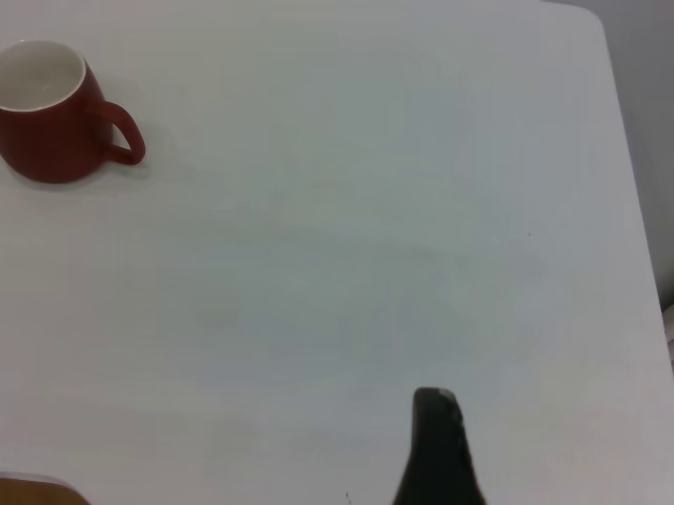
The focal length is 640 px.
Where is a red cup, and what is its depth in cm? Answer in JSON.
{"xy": [57, 120], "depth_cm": 48.9}
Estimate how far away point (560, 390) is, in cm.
49.4
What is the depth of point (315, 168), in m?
0.584
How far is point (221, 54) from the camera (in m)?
0.648
